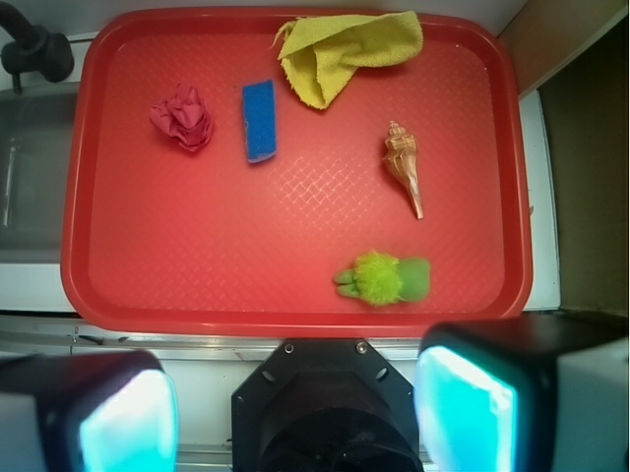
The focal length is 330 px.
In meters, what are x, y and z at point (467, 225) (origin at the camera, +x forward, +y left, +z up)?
(0.316, -0.166, 0.015)

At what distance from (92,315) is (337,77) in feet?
1.062

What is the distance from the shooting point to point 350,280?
0.304m

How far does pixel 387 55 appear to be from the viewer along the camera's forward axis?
1.017ft

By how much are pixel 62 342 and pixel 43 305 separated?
1.72 inches

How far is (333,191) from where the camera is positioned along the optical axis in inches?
12.31

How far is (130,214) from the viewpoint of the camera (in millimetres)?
307

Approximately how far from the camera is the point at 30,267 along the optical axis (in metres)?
0.318

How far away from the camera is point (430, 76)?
32.2 cm

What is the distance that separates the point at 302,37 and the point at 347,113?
3.26 inches

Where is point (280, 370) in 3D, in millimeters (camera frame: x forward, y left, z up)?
(285, 17, -115)

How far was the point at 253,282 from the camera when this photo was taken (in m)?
0.306

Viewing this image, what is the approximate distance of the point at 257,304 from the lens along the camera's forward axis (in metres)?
0.305

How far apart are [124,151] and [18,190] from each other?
0.136 metres

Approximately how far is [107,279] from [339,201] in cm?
23.4

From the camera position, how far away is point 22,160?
0.326m

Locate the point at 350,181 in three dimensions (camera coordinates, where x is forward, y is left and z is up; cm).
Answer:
(31.3, -5.0, 5.7)

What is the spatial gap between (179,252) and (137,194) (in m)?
0.070
